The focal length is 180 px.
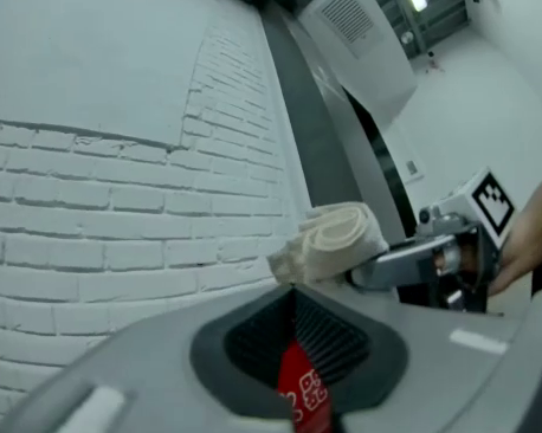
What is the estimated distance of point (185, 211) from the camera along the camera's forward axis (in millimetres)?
421

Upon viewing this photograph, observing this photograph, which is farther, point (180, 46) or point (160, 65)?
point (180, 46)

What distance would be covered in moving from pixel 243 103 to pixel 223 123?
0.178 meters

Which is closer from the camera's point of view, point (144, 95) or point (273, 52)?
point (144, 95)

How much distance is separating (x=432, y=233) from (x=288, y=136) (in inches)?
27.19

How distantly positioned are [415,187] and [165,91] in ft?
9.699

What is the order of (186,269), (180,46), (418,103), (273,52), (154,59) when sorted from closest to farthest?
(186,269)
(154,59)
(180,46)
(273,52)
(418,103)

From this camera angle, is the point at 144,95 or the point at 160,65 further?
the point at 160,65

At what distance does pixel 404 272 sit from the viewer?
0.411 ft

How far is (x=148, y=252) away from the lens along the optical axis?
1.143ft

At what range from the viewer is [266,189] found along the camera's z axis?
0.601m

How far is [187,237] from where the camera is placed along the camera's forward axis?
16.11 inches

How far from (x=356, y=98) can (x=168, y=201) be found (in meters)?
2.875

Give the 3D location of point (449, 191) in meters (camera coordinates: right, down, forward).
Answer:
(2.407, -0.279, 1.749)

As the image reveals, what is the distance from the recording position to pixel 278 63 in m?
0.826

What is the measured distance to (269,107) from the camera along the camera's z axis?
2.453 feet

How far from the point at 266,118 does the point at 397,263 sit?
2.490 feet

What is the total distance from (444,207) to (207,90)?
0.754 meters

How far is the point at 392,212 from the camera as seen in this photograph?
658mm

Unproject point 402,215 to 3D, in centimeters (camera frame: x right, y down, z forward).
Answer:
(189.9, 3.1, 220.3)

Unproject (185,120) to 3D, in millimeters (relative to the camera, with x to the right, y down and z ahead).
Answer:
(-269, -290, 474)

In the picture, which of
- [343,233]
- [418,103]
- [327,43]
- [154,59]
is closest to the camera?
[343,233]

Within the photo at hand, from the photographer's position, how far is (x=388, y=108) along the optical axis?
2.220m
